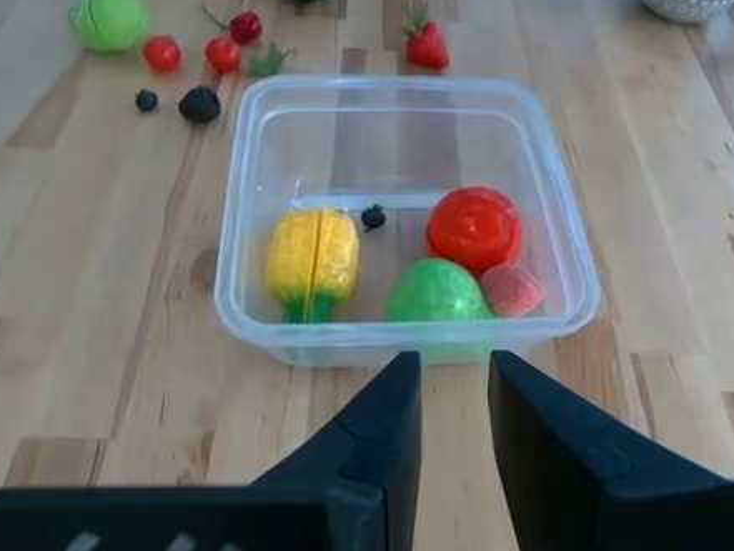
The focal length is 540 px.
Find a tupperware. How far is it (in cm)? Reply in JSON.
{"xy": [355, 143], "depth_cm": 32.8}
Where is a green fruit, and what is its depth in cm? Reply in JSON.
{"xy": [107, 12], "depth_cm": 36.4}
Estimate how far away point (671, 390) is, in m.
0.29
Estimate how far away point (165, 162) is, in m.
0.34
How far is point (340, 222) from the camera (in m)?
0.28
